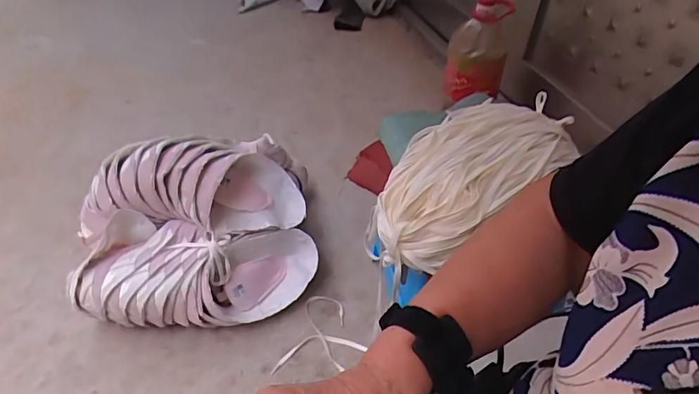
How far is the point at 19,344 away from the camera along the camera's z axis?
0.863 metres

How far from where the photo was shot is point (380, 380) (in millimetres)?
289

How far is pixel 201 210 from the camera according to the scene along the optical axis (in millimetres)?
831

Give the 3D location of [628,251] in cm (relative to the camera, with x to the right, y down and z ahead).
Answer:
(14.0, 2.7, 23.7)

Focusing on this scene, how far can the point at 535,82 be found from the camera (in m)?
1.346

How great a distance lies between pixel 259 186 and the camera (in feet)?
3.047

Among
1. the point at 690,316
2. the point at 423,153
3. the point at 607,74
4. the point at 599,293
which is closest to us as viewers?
the point at 690,316

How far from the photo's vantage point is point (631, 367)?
215 mm

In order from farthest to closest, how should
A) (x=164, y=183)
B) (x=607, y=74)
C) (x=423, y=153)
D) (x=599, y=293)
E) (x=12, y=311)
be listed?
(x=607, y=74) > (x=12, y=311) > (x=164, y=183) > (x=423, y=153) > (x=599, y=293)

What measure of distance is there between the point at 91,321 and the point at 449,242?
693 mm

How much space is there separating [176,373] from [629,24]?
1.115 m

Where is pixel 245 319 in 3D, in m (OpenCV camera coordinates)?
(-0.191, 0.226, 0.872)

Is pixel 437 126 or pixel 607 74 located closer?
pixel 437 126

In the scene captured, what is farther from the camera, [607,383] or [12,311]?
[12,311]

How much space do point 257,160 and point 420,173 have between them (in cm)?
39.5

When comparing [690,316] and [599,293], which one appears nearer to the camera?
[690,316]

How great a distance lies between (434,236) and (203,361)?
19.54 inches

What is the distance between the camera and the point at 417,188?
65.8 centimetres

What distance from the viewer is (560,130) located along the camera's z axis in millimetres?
753

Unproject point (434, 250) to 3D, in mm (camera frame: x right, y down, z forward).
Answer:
(111, 69, 618)

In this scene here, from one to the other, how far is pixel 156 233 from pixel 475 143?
57.7 cm

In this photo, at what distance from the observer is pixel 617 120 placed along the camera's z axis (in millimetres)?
1033

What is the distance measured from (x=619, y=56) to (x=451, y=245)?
710 millimetres
